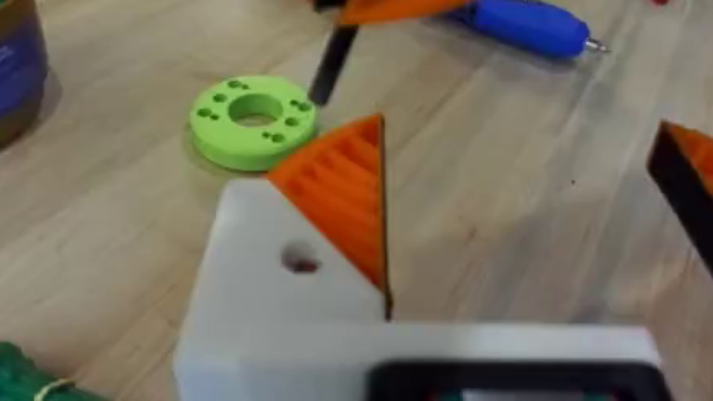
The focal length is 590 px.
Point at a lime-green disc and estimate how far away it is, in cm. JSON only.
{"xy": [252, 114], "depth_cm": 43.8}
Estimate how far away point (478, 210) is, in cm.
39.3
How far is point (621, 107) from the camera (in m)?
0.508
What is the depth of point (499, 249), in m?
0.369
